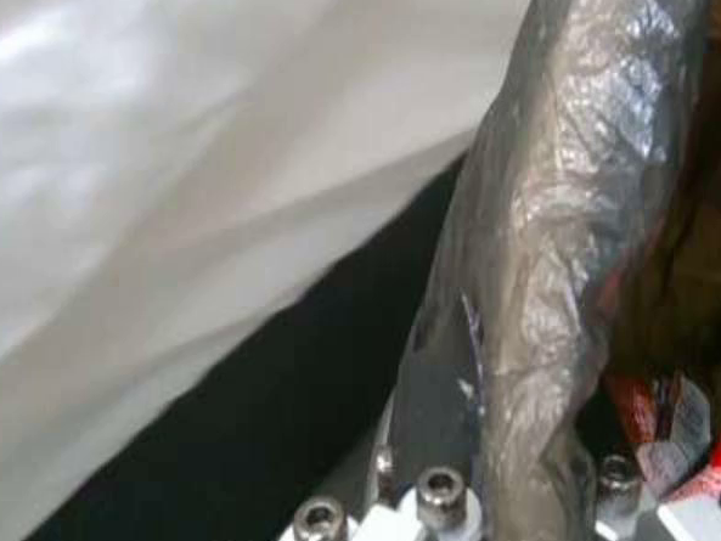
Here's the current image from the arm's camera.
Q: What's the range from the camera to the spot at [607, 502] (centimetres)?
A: 9 cm
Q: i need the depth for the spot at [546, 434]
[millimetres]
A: 82 mm
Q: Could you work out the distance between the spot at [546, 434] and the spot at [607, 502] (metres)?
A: 0.02 m
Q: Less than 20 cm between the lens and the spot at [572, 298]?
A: yes
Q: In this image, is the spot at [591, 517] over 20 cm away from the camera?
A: no
